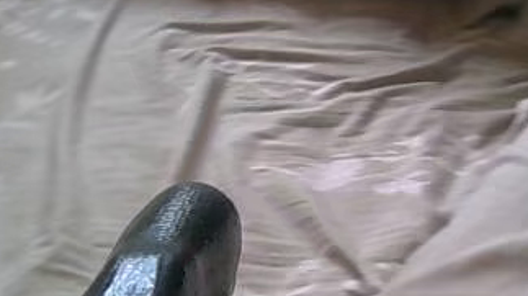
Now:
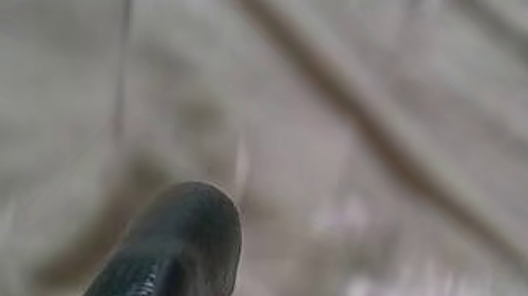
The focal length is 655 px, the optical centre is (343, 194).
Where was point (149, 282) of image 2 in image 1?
on the gripper
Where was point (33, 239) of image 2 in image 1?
out of view
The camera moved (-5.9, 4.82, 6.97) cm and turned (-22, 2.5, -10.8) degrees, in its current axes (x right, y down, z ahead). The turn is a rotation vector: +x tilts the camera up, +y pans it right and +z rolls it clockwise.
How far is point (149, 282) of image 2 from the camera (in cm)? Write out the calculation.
In image 1: it moves with the camera, so can't triangulate
Depth by eye ≈ 6.9 cm
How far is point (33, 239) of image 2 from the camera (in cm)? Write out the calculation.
In image 1: out of view, so can't triangulate
Depth by eye ≈ 23.6 cm
